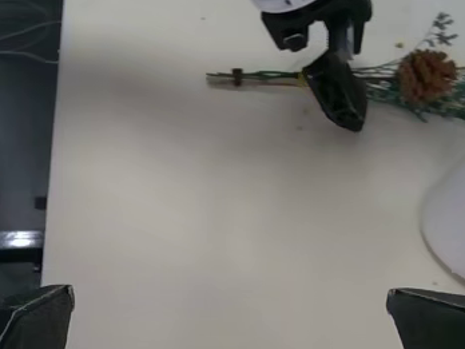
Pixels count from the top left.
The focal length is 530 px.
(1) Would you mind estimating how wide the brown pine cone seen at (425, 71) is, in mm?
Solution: 41 millimeters, roughly.
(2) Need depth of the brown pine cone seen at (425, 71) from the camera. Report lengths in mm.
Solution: I'd say 387 millimeters.
